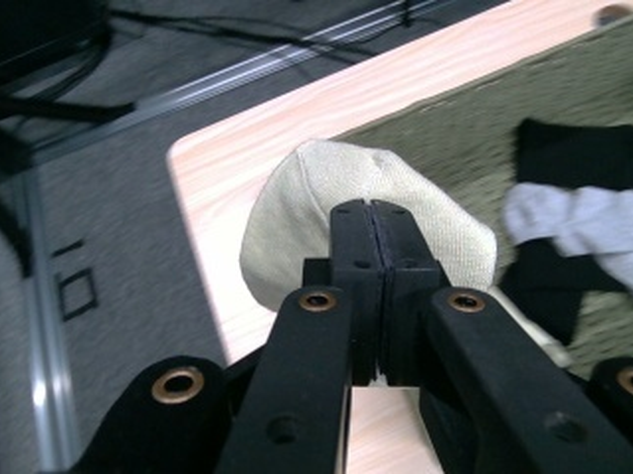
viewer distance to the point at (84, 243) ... 126 cm
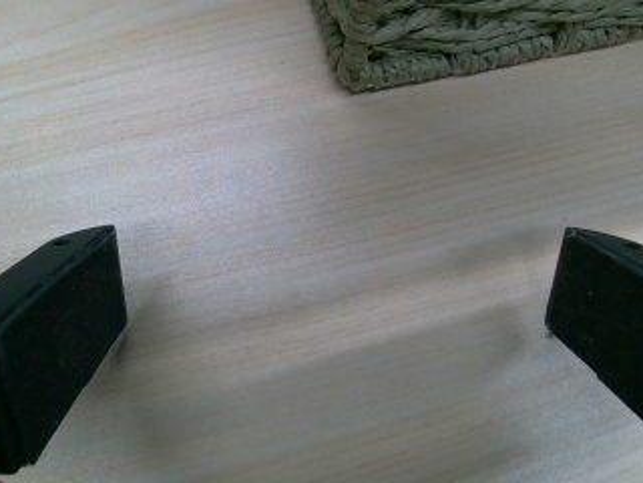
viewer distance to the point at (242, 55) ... 12 cm
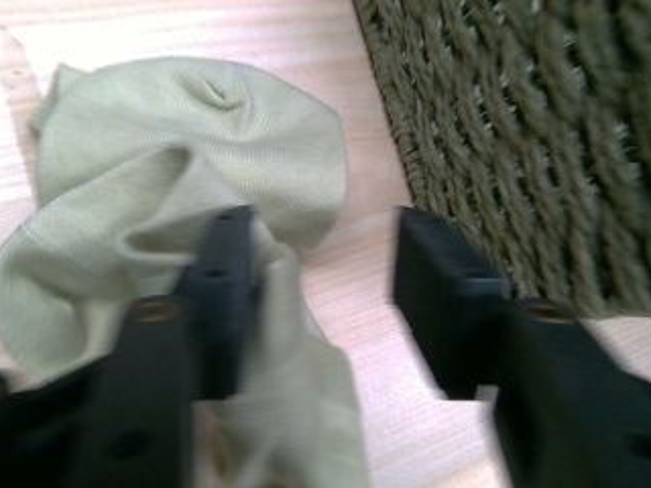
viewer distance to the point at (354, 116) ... 16 cm
